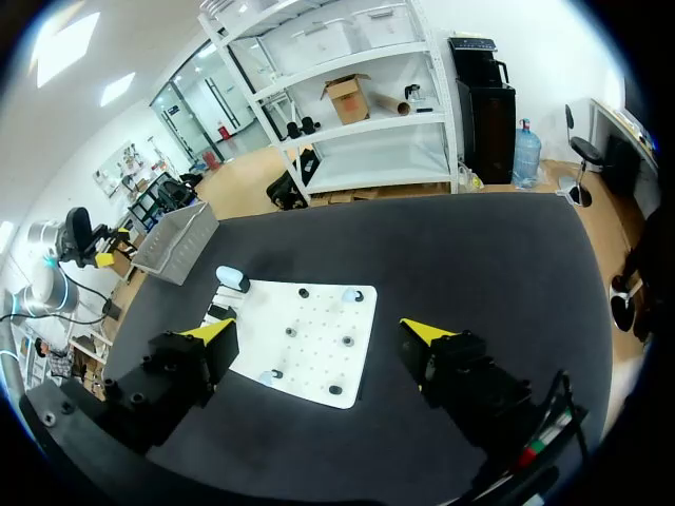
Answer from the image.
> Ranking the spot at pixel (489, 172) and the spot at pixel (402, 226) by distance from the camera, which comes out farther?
the spot at pixel (489, 172)
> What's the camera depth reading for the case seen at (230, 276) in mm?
about 340 mm
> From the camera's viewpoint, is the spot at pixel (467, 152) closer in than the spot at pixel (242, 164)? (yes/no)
yes
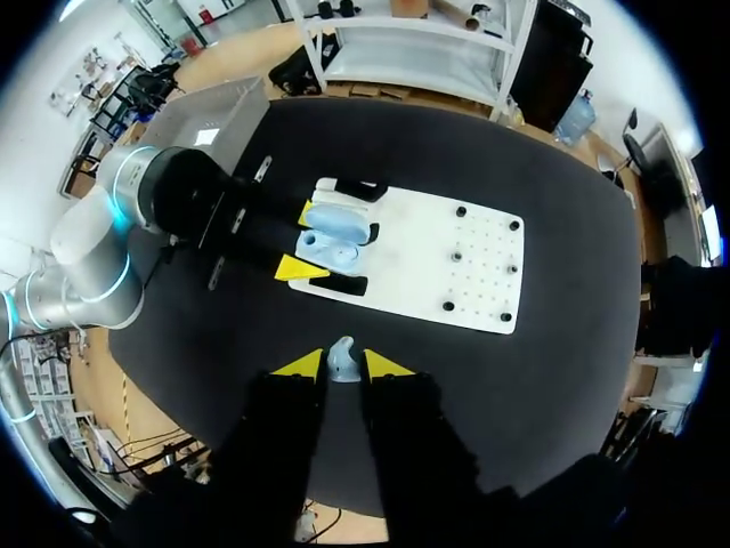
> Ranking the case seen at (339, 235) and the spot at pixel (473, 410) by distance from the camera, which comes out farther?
the spot at pixel (473, 410)
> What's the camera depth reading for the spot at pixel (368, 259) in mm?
about 292 mm
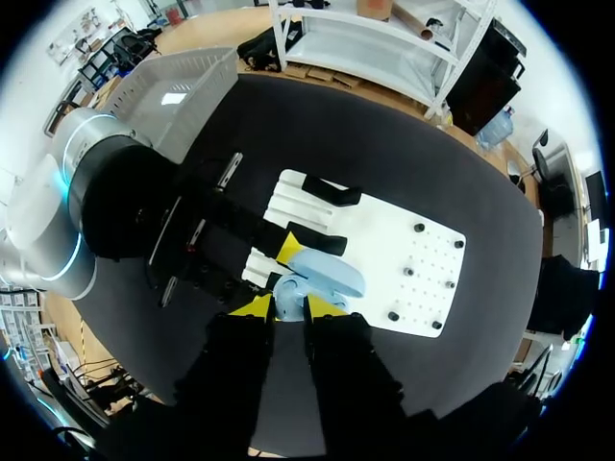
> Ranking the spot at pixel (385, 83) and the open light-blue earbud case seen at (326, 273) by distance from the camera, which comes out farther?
the spot at pixel (385, 83)
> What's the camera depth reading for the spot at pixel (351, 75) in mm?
about 1122 mm
